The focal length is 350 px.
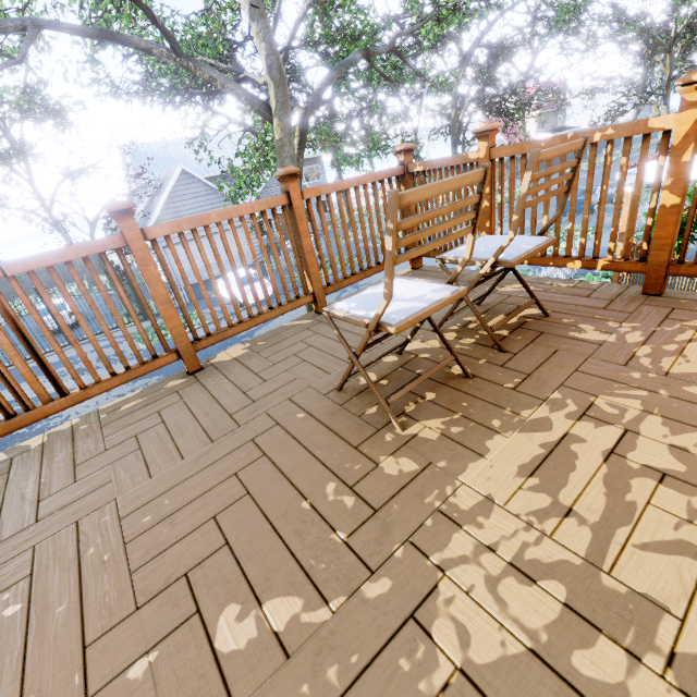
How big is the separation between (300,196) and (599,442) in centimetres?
230

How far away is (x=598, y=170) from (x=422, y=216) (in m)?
44.4

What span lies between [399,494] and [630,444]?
82cm

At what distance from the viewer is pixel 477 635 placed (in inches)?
32.7

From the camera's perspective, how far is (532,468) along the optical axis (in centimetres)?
120

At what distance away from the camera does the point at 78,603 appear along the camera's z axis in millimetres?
1093

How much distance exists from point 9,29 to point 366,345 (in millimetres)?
9712

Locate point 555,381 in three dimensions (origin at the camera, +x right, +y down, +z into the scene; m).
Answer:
(0.94, 0.15, 1.58)

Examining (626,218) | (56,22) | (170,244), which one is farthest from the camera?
(626,218)

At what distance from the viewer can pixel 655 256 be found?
79.1 inches

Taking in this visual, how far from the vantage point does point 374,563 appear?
3.36ft

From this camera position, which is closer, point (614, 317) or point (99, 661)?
point (99, 661)

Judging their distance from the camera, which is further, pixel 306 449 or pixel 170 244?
pixel 170 244

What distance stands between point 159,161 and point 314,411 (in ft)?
105

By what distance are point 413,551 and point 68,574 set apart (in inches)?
46.3

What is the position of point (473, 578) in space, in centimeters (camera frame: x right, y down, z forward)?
(34, 62, 94)

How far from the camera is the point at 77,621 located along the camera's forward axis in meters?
1.04

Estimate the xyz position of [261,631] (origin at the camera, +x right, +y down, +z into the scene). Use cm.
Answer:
(-23, 75, 93)

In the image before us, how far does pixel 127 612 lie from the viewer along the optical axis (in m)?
1.04

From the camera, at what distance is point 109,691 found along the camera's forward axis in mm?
875

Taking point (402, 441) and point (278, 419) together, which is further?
point (278, 419)

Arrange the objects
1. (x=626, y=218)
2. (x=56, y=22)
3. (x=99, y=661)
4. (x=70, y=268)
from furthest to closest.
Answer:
(x=626, y=218) > (x=56, y=22) > (x=70, y=268) > (x=99, y=661)

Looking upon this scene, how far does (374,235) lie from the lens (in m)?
3.09
